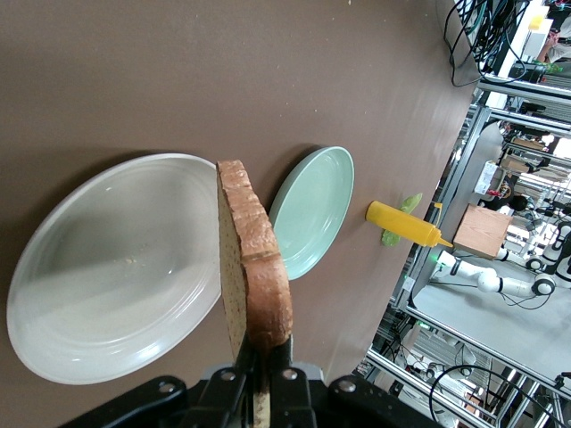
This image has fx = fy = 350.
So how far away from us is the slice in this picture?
Around 0.144 m.

